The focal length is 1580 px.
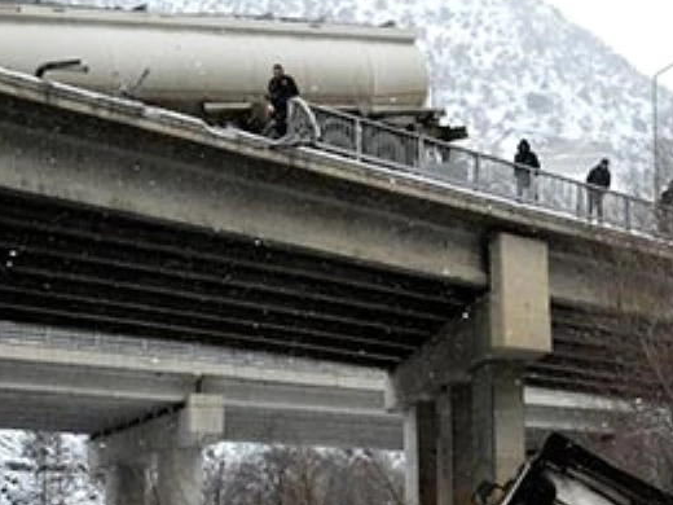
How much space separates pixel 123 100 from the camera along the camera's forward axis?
24.4m

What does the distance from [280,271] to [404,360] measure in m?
8.65

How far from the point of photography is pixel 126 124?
2413 cm

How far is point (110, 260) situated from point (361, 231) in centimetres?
453

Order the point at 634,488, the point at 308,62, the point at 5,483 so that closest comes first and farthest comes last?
the point at 634,488
the point at 308,62
the point at 5,483

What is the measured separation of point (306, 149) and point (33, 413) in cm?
2665

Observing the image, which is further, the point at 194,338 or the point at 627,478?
the point at 194,338

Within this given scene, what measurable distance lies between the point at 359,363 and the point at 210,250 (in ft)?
36.5

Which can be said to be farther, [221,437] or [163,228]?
[221,437]

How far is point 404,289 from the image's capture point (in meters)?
31.4

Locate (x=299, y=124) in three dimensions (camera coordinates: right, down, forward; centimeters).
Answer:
(-63, -218, 2729)

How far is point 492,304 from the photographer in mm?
31193

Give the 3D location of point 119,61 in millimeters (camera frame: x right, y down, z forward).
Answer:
(-3816, -3374, 28406)

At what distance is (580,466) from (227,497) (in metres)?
25.6

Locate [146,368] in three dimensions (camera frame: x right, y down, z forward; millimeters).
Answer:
(-5592, 3433, 47472)

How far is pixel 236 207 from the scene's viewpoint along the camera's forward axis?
87.1 feet

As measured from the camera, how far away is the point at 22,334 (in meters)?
45.0

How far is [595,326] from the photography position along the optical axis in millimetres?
32050

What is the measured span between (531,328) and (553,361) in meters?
8.12

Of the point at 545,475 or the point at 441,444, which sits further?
the point at 441,444

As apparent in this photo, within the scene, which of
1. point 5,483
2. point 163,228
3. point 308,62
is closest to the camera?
point 163,228

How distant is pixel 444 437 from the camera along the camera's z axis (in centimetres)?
3586

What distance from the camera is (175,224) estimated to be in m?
25.5
